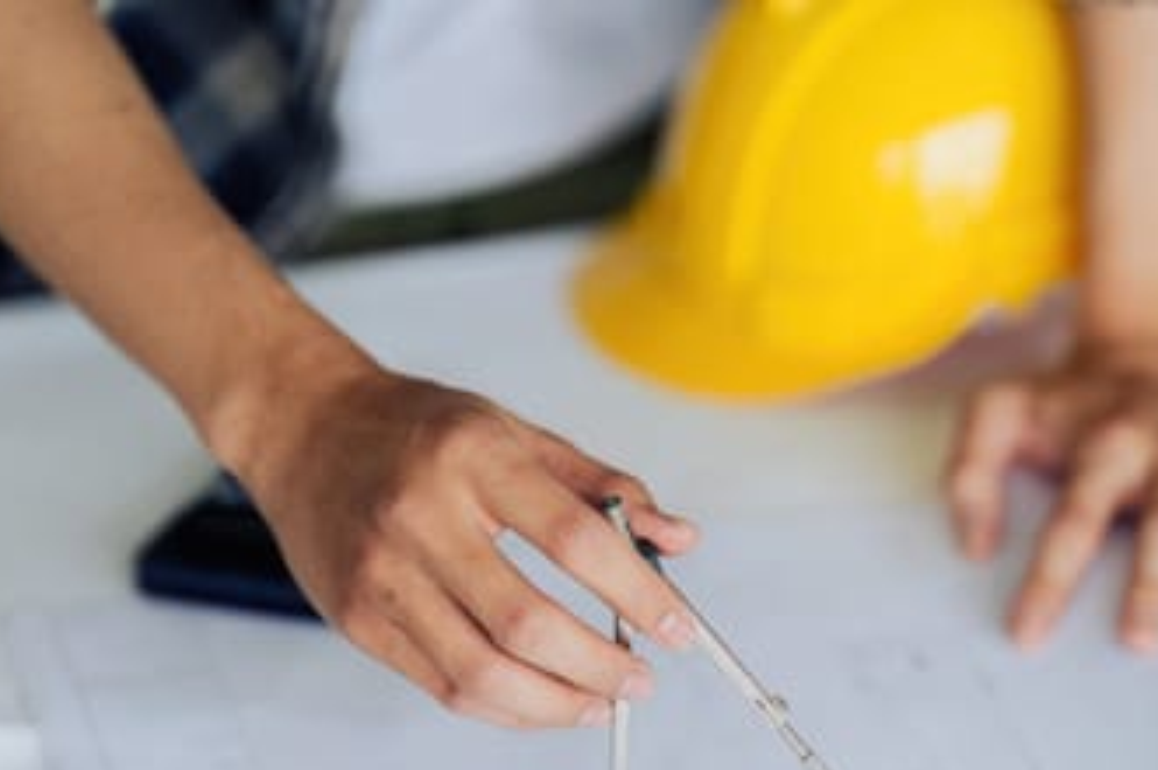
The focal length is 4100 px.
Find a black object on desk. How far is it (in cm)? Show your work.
Pixel: (222, 558)
Edges: (155, 533), (313, 610)
Size in the image = √((313 − 155)² + (610 − 533)²) = 176 px
True size ≈ 6.6 cm
Distance from the camera = focal length × true size ÷ size in the image = 4100 × 6.6 ÷ 176 = 153.8 cm
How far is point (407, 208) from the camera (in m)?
1.86
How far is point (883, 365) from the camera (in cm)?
170.1
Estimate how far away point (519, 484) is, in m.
1.32
